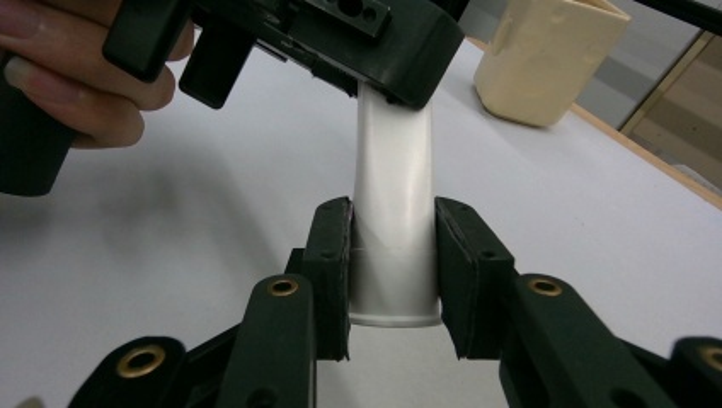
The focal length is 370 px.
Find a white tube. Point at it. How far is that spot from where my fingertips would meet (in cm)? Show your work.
Where the fingertips would meet: pixel (389, 232), depth ≈ 11.2 cm
White tube: pixel (392, 279), depth ≈ 8.4 cm
Ahead = object depth − fingertip depth = 8.4 − 11.2 = -2.8 cm
Right of the fingertips ≈ -0.1 cm
Down from the fingertips ≈ 0.9 cm
Distance = √(ahead² + right² + down²) = √((-2.8)² + (-0.1)² + 0.9²) = 2.9 cm
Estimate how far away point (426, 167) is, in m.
0.091
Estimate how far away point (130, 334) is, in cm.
14.0
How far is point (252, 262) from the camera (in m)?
0.177
